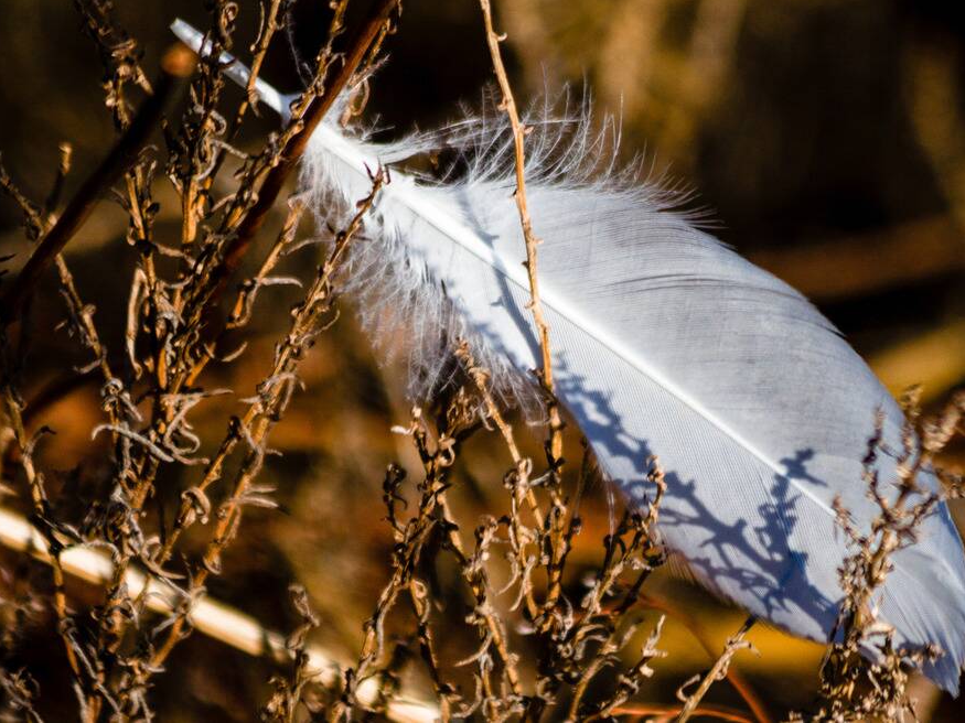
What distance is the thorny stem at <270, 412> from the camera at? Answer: 10.9 cm
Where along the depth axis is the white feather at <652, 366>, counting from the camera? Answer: 13.6 cm
